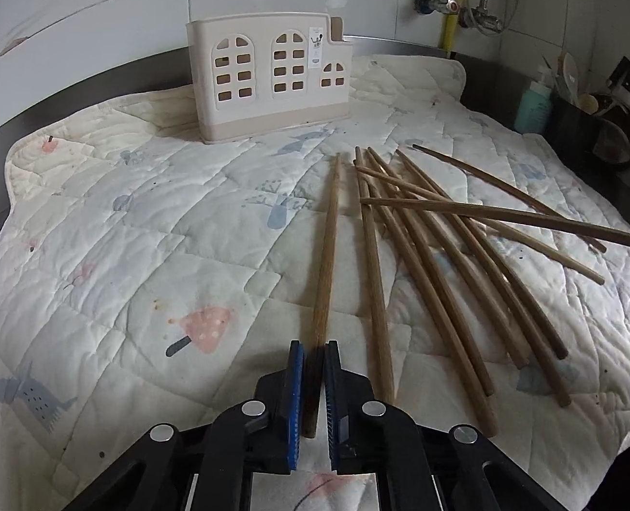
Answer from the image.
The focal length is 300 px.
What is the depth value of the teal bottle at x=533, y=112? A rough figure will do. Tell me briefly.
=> The teal bottle at x=533, y=112 sits about 41 centimetres away.
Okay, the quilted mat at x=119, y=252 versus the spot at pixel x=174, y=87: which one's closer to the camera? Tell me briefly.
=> the quilted mat at x=119, y=252
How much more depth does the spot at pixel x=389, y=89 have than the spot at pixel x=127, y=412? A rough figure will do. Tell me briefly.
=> Looks like 33 centimetres.
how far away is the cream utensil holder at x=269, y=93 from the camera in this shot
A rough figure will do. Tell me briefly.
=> I'd say 29 centimetres.
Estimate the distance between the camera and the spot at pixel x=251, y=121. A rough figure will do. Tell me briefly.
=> 30 centimetres or so.
